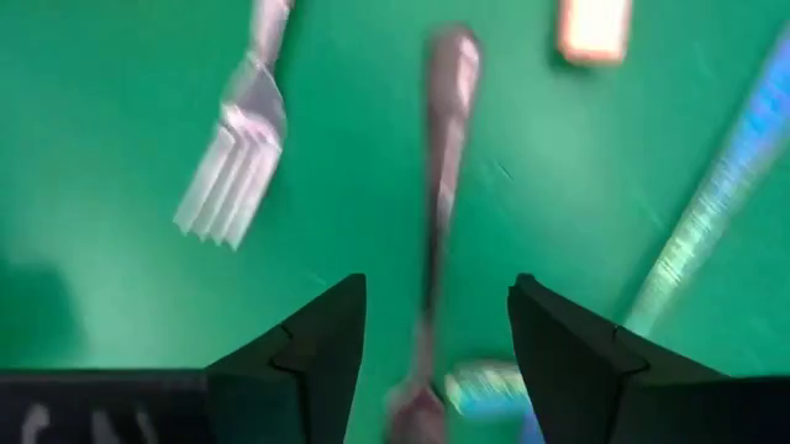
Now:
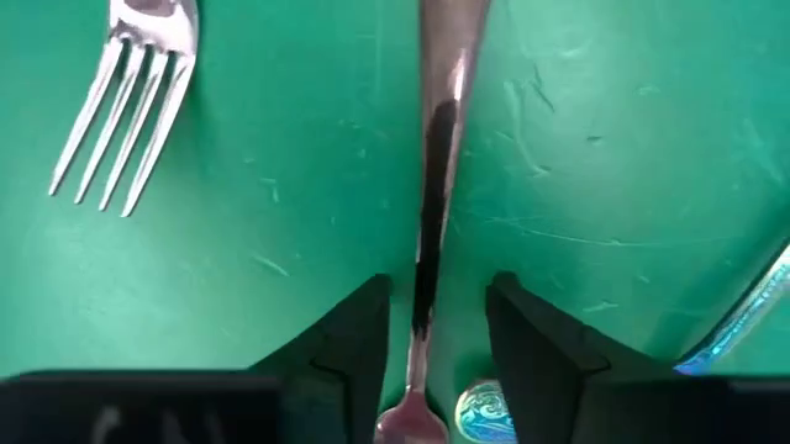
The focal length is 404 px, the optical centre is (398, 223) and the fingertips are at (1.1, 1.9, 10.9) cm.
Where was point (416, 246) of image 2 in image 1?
[419, 265]
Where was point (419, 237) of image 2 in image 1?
[422, 259]
